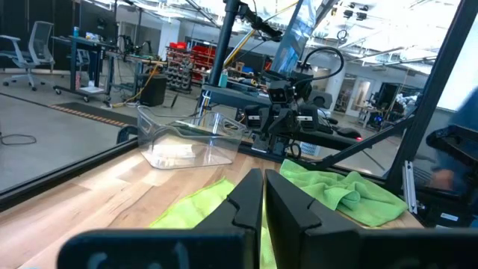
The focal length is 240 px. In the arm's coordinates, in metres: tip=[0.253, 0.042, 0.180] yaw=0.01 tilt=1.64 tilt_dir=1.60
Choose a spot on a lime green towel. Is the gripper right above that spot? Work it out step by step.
Lime green towel: pixel (351, 194)
Going straight down, the gripper lands: below the image
Offset right in the image ≈ 0.240 m
Offset up in the image ≈ 0.320 m
Image right, in the arm's axes = (cos(yaw), sin(yaw)) = (cos(0.01), sin(0.01)) = (1.000, 0.010)
Image up, in the arm's axes = (-sin(yaw), cos(yaw)) = (-0.010, 1.000)
Move = offset right × image right + offset up × image up = 0.240 × (1.000, 0.010) + 0.320 × (-0.010, 1.000) = (0.237, 0.322) m
New position = tip + move = (0.253, 0.042) + (0.237, 0.322) = (0.490, 0.364) m
Distance to move = √(0.237² + 0.322²) = 0.400 m
Lined up (within 0.02 m)? 0.400 ≥ 0.02, so no
